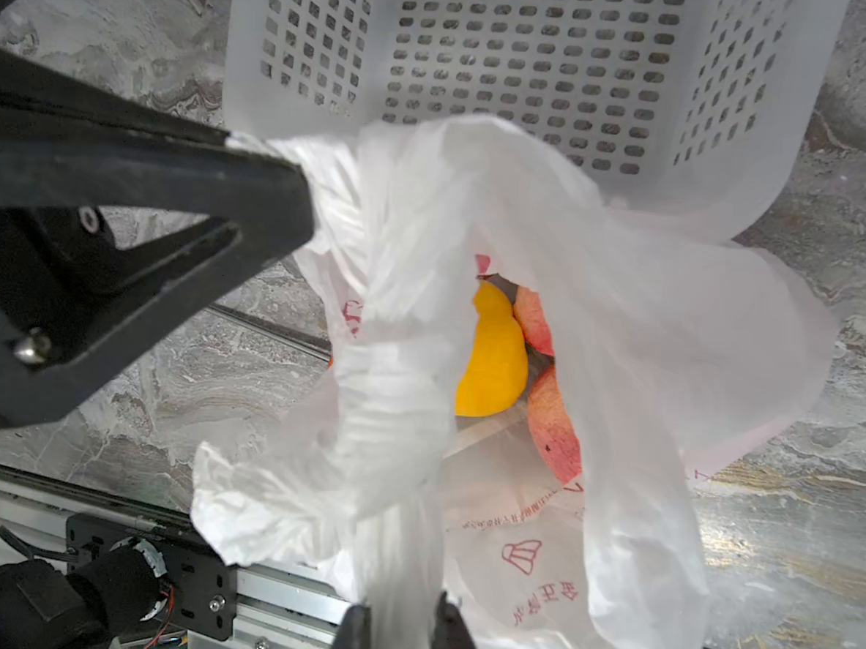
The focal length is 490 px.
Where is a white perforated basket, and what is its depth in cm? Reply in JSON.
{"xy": [648, 40], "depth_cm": 28.7}
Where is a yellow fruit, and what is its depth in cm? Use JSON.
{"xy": [497, 372], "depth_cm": 27.8}
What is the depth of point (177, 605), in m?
0.423
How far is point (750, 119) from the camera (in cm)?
21.5
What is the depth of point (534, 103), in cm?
31.8
